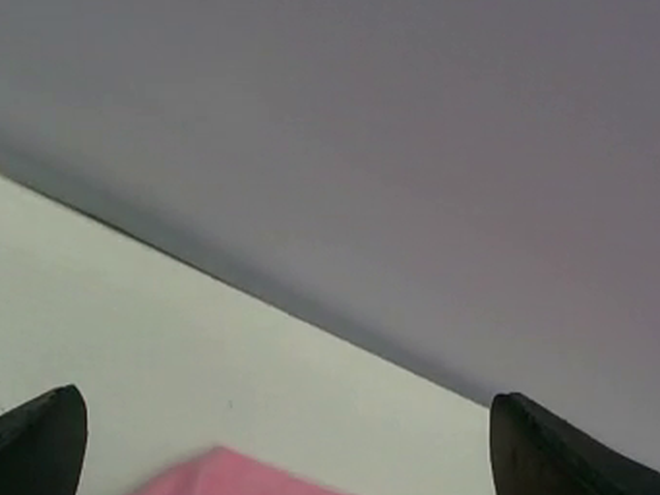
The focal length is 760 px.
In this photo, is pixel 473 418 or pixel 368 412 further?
pixel 473 418

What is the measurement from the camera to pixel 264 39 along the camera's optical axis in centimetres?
23.0

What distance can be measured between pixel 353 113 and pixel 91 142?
111mm

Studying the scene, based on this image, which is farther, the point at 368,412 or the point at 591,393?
the point at 591,393

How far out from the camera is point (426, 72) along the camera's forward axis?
0.227m

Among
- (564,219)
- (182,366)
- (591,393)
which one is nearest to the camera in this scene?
(564,219)

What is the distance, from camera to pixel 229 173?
0.296 meters

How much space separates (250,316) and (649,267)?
17.2 centimetres

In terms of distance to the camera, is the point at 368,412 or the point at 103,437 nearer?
the point at 103,437

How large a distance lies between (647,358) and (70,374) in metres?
0.258

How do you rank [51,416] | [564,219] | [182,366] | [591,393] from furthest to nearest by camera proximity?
[591,393], [182,366], [564,219], [51,416]

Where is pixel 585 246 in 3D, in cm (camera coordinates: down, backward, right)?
(0.0, -28.5, 9.5)

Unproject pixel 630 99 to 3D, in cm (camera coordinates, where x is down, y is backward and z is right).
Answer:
(-4.1, -22.0, 8.5)

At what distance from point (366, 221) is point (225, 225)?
0.066m

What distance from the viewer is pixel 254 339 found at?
1.154 feet

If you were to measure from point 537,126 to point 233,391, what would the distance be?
0.582 feet

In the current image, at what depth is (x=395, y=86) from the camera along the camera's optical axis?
235 millimetres

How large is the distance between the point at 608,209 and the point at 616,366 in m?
0.135

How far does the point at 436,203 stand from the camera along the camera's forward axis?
0.284 meters

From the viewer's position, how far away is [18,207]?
0.310m

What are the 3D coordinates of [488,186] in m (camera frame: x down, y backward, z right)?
(-0.021, -0.268, 0.055)

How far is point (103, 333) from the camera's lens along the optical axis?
1.024 feet

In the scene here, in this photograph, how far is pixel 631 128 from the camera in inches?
9.02
